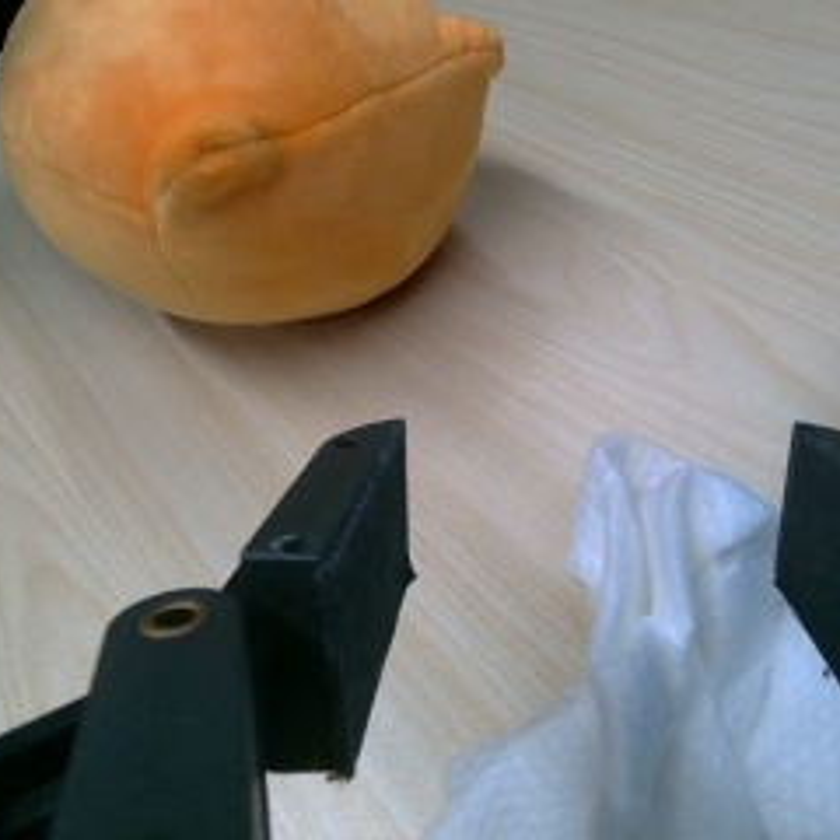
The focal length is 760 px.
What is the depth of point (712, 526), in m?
0.15
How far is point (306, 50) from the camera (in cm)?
17.7
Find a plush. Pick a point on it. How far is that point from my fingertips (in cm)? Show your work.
Where the fingertips would meet: pixel (581, 464), depth ~ 11.2 cm
Plush: pixel (239, 134), depth ~ 17.1 cm
Ahead = object depth - fingertip depth = 17.1 - 11.2 = 5.9 cm
Right of the fingertips ~ -7.2 cm
Down from the fingertips ~ -7.1 cm
Straight-line distance = sqrt(ahead**2 + right**2 + down**2) = sqrt(5.9**2 + (-7.2)**2 + (-7.1)**2) = 11.7 cm
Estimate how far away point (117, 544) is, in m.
0.20
